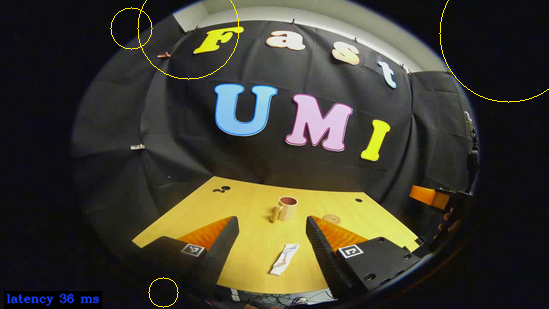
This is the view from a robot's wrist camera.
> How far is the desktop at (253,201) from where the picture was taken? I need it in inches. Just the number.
24.5
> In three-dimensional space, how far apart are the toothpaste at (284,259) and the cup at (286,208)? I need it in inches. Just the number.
9.1
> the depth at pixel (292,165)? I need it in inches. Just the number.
30.3
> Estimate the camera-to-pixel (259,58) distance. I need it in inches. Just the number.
22.0
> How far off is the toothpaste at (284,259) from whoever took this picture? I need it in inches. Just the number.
11.6
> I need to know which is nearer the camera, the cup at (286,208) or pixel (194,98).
cup at (286,208)
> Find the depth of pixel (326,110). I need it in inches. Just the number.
25.5
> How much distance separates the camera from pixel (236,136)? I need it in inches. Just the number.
28.3
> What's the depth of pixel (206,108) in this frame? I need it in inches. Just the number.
25.7
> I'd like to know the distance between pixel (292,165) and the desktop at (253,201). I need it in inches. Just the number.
12.3
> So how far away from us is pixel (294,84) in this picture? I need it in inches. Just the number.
24.3
